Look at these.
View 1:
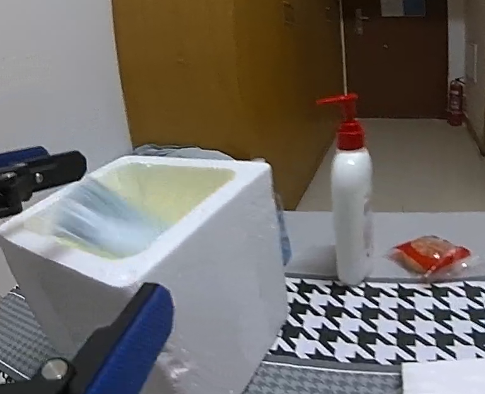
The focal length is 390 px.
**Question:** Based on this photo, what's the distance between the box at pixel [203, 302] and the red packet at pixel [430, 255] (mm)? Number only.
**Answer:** 266

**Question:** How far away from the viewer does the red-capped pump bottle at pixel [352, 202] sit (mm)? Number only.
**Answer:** 358

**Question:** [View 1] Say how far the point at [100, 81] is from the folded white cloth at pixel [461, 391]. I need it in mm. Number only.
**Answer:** 1626

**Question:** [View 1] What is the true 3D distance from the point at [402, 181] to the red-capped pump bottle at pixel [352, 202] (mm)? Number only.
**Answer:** 2170

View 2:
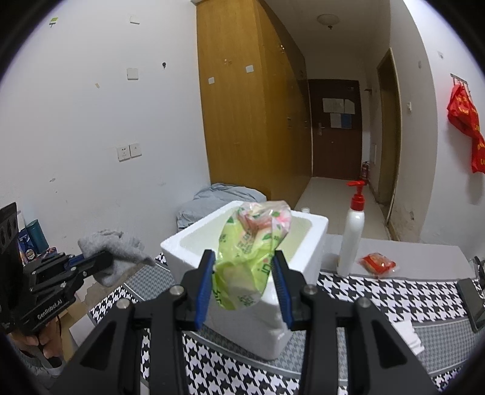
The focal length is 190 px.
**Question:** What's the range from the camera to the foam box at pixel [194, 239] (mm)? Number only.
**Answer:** 259

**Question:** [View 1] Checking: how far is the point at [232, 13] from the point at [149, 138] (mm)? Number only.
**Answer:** 682

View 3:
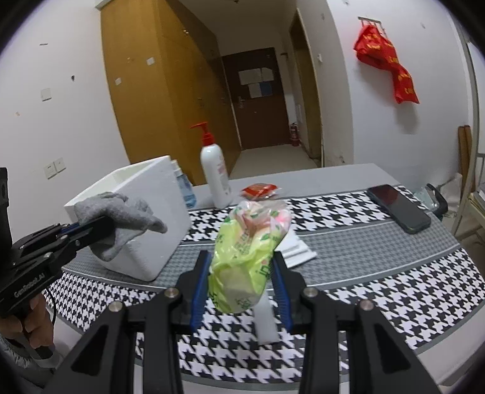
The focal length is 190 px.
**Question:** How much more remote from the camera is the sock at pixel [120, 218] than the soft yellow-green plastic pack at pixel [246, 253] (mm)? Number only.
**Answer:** 39

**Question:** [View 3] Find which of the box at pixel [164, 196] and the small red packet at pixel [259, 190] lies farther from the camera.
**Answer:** small red packet

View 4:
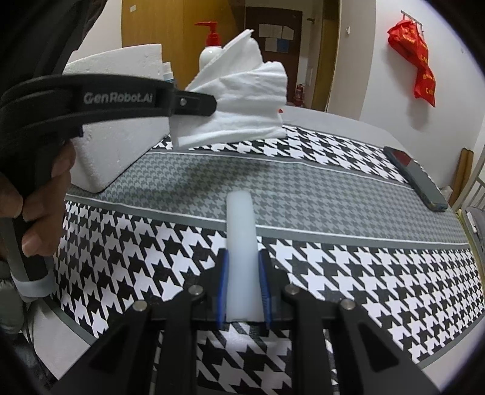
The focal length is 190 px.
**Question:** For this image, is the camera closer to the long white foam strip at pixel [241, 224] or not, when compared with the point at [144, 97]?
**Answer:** no

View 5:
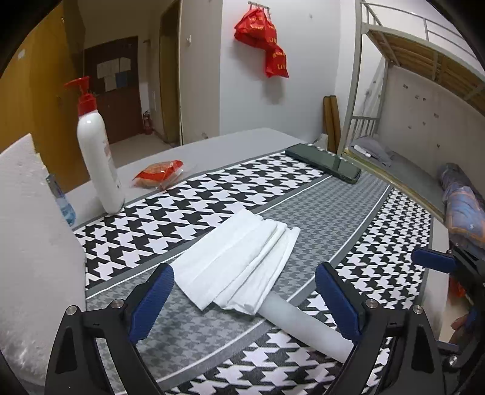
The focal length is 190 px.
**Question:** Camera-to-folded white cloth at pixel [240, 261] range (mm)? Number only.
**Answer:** 165

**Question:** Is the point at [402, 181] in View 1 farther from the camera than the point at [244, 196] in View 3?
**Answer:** yes

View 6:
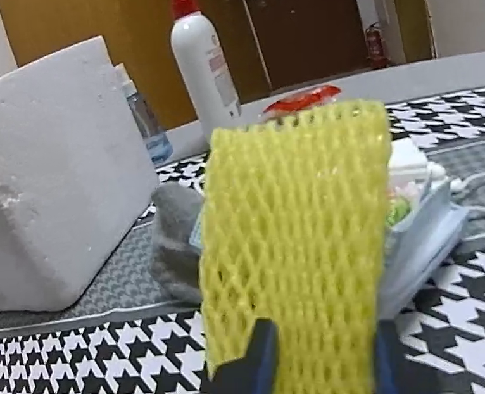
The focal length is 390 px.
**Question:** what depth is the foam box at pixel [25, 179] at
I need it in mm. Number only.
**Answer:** 229

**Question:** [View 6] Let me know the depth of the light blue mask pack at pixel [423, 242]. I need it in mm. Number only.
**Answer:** 146

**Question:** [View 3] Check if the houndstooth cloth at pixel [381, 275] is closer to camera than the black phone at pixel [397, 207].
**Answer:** yes

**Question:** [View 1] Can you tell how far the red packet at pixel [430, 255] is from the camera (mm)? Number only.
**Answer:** 380

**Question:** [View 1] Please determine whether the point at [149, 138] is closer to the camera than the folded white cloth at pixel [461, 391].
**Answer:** no

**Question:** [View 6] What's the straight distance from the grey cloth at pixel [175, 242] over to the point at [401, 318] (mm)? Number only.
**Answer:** 115

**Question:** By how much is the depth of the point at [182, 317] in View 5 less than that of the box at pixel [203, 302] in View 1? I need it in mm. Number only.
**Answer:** 109

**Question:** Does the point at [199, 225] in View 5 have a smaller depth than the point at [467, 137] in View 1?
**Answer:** yes

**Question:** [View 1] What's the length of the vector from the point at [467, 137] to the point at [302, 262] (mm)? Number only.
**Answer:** 3103

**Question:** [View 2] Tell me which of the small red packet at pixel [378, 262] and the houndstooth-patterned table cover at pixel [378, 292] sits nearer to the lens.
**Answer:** houndstooth-patterned table cover

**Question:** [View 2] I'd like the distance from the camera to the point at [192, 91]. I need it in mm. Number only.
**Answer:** 1312

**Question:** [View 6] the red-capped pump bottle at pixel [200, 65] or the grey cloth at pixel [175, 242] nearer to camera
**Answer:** grey cloth

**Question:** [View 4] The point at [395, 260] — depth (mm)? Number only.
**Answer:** 123

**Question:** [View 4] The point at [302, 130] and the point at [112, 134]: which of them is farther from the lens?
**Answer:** point at [302, 130]

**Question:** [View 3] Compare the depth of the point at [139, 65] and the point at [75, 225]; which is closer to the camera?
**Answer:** point at [75, 225]

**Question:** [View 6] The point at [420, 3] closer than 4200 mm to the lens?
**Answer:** yes

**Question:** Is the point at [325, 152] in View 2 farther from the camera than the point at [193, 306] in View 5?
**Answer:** yes

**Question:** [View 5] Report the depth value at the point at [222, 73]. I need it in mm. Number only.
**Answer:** 991

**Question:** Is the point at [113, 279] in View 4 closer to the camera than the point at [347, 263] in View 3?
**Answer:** yes

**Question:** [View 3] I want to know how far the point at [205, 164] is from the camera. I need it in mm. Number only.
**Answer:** 400

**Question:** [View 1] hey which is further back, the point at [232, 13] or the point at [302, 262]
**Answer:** point at [232, 13]

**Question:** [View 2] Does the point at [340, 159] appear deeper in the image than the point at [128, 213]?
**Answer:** yes

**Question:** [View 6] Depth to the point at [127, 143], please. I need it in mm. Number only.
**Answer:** 337

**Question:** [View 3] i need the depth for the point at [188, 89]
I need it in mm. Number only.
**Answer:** 1600

